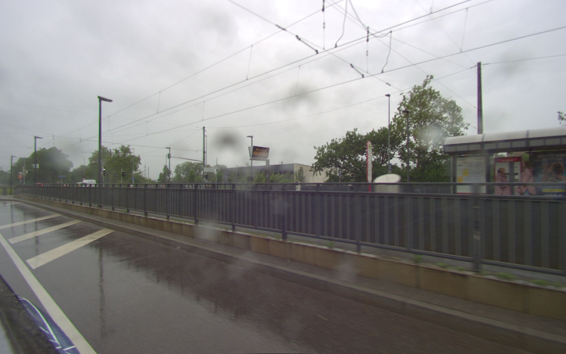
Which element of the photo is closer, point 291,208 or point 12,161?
point 291,208

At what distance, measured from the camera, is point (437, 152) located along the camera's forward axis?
1068 inches

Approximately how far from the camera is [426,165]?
27.6 meters

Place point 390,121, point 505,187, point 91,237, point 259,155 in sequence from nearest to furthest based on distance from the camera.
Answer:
1. point 505,187
2. point 91,237
3. point 259,155
4. point 390,121

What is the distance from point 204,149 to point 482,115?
43.0 metres

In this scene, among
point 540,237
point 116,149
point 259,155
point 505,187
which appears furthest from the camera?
point 116,149

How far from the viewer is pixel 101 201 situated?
11.8 meters

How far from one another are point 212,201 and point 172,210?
198cm

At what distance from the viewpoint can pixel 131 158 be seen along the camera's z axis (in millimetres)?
79367

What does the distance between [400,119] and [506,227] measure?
28.5 metres

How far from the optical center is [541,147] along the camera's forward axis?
11.8m

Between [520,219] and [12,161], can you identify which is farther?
[12,161]

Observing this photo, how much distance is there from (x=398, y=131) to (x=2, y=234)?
3021 cm

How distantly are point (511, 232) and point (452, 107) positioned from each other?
93.1 ft

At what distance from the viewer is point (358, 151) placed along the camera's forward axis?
33849 mm

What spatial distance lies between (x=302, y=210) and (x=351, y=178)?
3250cm

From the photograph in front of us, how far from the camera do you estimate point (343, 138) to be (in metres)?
36.0

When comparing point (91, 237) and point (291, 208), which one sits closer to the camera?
point (291, 208)

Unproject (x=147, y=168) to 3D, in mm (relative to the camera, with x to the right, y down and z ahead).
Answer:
(-16184, -854, 36365)

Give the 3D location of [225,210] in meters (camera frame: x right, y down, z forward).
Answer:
(-1.13, 0.72, 6.26)

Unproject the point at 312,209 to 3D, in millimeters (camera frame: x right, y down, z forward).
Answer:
(544, 511, 4707)

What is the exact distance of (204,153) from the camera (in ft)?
179

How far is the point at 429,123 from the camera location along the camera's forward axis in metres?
29.2
